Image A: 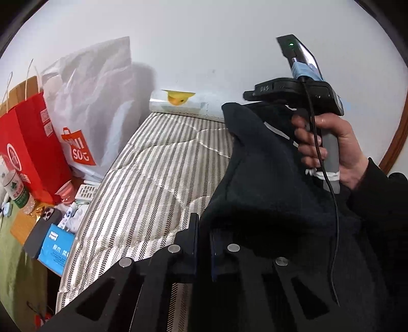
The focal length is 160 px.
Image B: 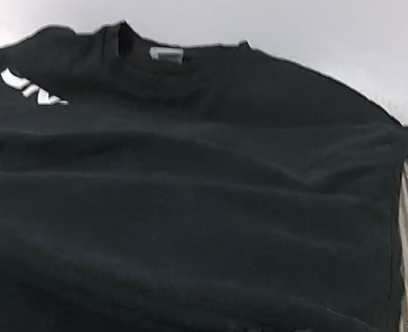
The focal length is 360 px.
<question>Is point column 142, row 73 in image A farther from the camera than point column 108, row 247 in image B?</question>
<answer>yes</answer>
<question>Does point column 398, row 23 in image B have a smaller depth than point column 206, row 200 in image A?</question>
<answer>no</answer>
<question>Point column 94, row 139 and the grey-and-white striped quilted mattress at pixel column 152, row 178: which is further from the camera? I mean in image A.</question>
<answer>point column 94, row 139</answer>
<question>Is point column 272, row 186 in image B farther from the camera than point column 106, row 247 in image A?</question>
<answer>yes</answer>
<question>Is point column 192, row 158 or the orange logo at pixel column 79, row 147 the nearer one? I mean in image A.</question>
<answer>point column 192, row 158</answer>
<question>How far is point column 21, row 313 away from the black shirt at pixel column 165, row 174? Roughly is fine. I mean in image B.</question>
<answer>approx. 118 mm</answer>
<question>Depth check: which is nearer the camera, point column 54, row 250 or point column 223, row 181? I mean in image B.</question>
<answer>point column 54, row 250</answer>
